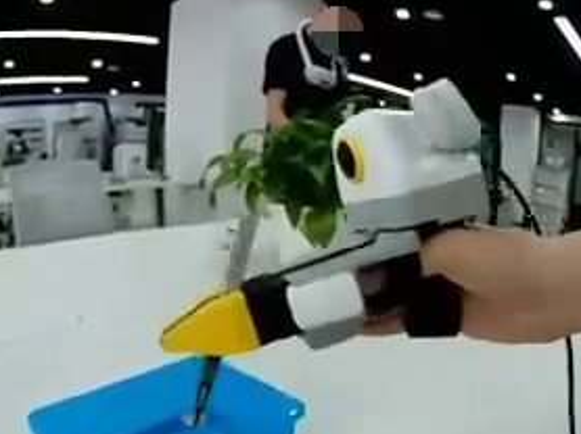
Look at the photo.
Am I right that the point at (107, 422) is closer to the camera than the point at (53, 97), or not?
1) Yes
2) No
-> 1)
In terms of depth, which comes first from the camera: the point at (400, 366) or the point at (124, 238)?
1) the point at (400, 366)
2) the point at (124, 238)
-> 1)
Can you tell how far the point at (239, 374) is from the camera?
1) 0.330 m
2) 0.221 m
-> 1)
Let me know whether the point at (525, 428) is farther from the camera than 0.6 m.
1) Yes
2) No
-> 2)
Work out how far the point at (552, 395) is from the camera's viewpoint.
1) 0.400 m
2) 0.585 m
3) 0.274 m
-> 1)
